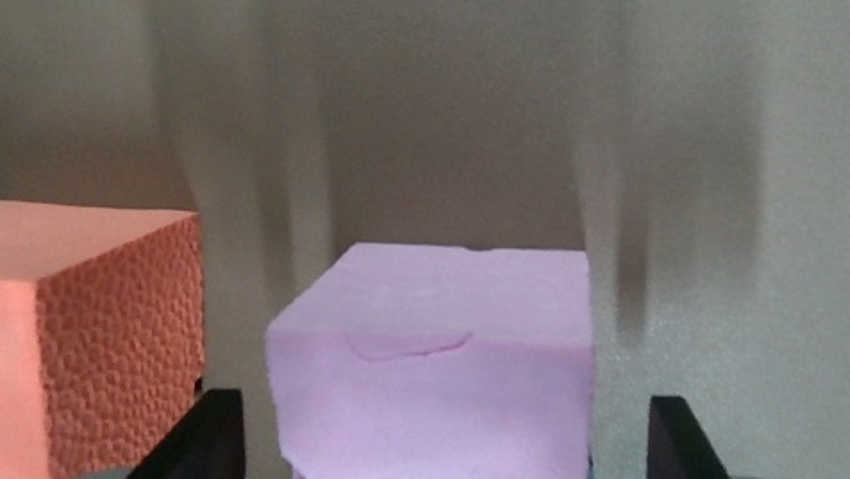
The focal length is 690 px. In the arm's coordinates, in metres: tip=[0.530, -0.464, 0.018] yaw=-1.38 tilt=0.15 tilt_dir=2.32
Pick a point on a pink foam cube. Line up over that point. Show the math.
Pink foam cube: at (438, 435)
Where the gripper would land: (447, 432)
Offset right in the picture ≈ 0.005 m
Offset up in the picture ≈ 0.019 m
Picture right, in the arm's axes = (cos(yaw), sin(yaw)) = (cos(-1.38), sin(-1.38)) = (0.190, -0.982)
Picture up, in the arm's axes = (-sin(yaw), cos(yaw)) = (0.982, 0.190)
Move = offset right * picture right + offset up * picture up = 0.005 * (0.190, -0.982) + 0.019 * (0.982, 0.190) = (0.020, -0.001) m
New position = tip + move = (0.530, -0.464) + (0.020, -0.001) = (0.550, -0.465) m
Distance to move = sqrt(0.020^2 + (-0.001)^2) = 0.02002 m
Lined up before the move (within 0.02 m)? 0.02002 >= 0.02, so no
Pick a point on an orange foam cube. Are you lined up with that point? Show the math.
Orange foam cube: at (54, 351)
Where the gripper would land: (447, 432)
Offset right in the picture ≈ -0.076 m
Offset up in the picture ≈ 0.030 m
Picture right, in the arm's axes = (cos(yaw), sin(yaw)) = (cos(-1.38), sin(-1.38)) = (0.190, -0.982)
Picture up, in the arm's axes = (-sin(yaw), cos(yaw)) = (0.982, 0.190)
Move = offset right * picture right + offset up * picture up = -0.076 * (0.190, -0.982) + 0.030 * (0.982, 0.190) = (0.015, 0.080) m
New position = tip + move = (0.530, -0.464) + (0.015, 0.080) = (0.545, -0.384) m
Distance to move = sqrt(0.015^2 + 0.080^2) = 0.081 m
Lined up (within 0.02 m)? 0.081 >= 0.02, so no
